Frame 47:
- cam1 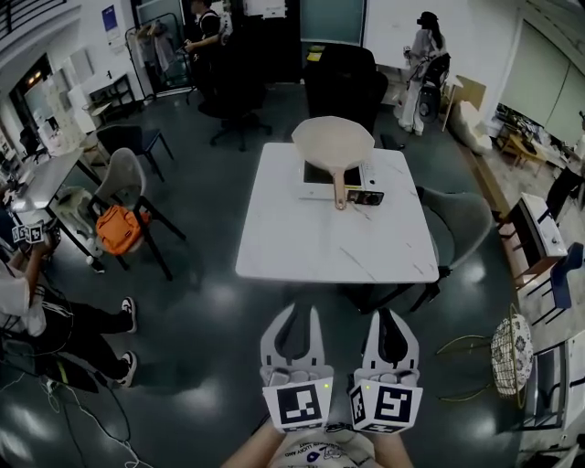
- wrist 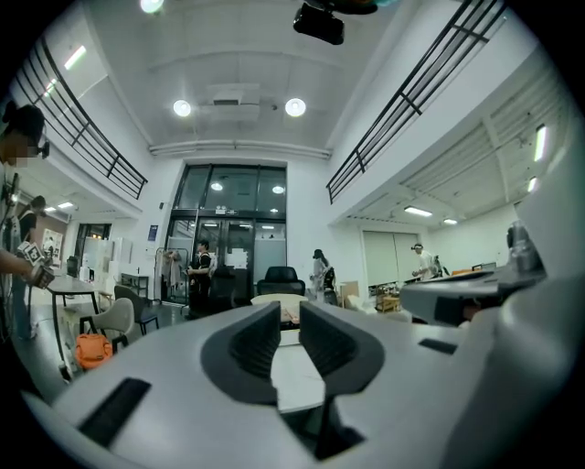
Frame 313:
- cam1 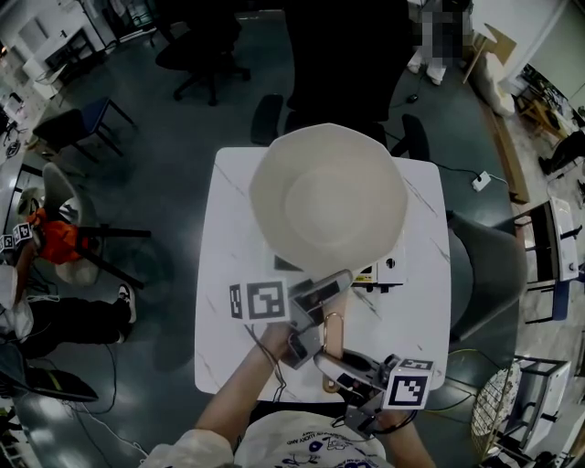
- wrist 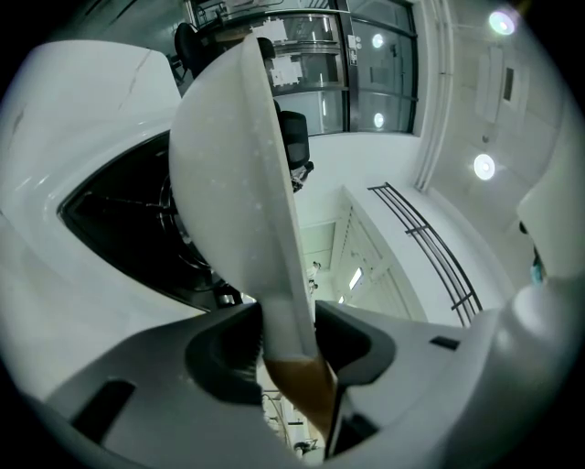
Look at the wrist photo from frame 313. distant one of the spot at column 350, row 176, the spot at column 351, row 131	the spot at column 350, row 176
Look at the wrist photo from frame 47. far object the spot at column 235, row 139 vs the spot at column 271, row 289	the spot at column 235, row 139
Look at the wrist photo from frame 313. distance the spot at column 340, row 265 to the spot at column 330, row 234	1.76 m
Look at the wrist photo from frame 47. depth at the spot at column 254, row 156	3.96 m
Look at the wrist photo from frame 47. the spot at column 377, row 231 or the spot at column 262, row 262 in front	the spot at column 262, row 262
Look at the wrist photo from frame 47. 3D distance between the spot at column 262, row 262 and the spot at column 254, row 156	3.24 m
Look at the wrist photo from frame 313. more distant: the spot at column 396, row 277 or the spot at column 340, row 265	the spot at column 340, row 265
